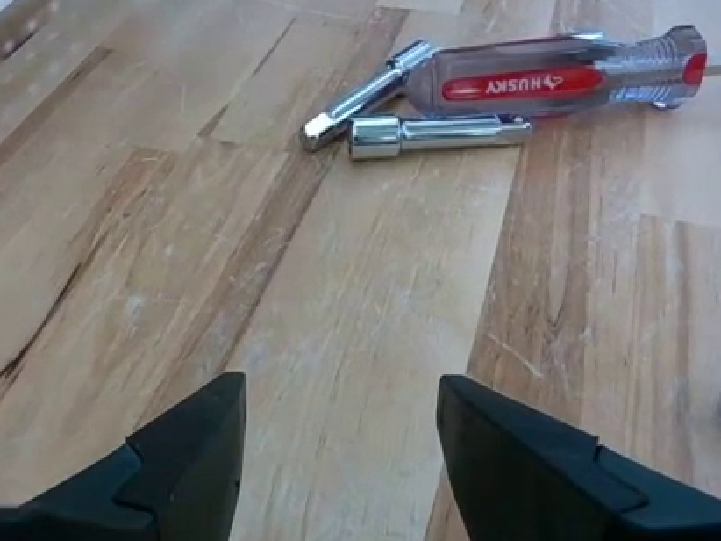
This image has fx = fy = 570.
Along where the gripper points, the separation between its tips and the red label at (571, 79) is 13 centimeters.
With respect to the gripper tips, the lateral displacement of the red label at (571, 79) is 10 centimeters right.
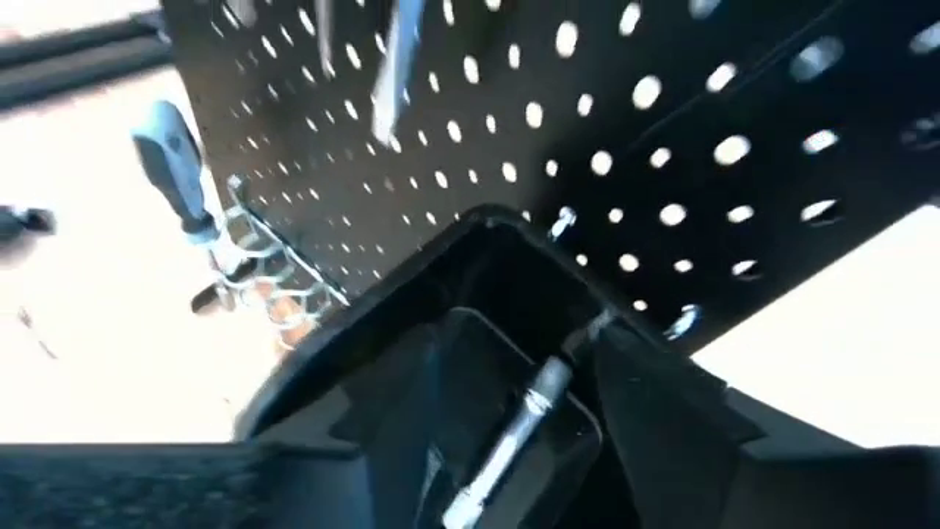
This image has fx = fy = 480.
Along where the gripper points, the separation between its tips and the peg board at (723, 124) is 2 centimeters.
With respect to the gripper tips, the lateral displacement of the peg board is 5 centimeters right.
